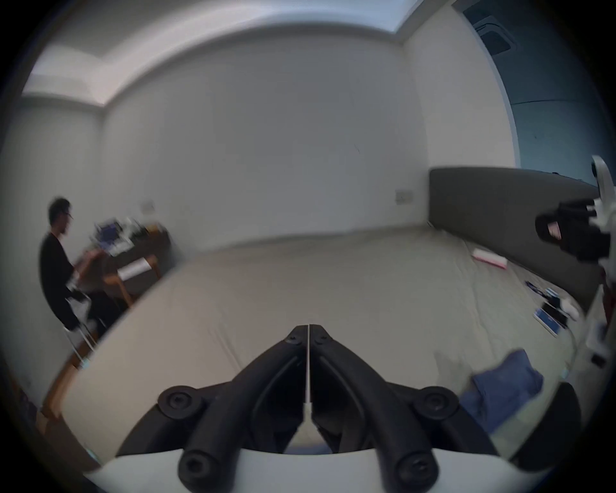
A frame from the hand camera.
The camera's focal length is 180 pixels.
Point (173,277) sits 897 millimeters from the camera.
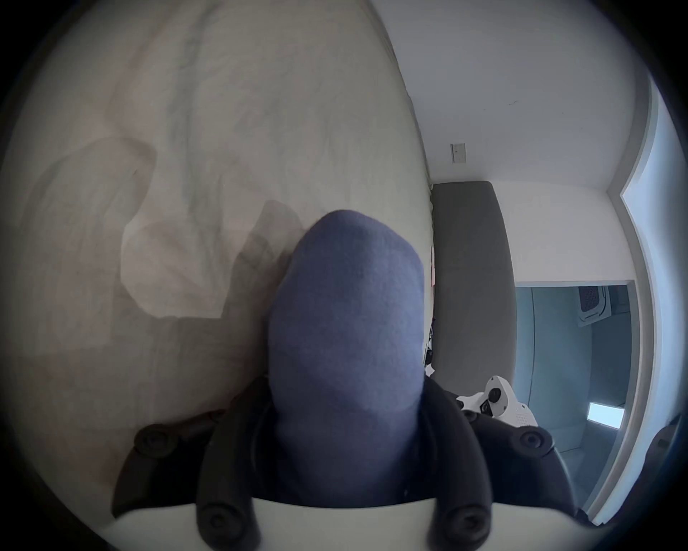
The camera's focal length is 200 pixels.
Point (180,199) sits 42 millimeters from the camera.
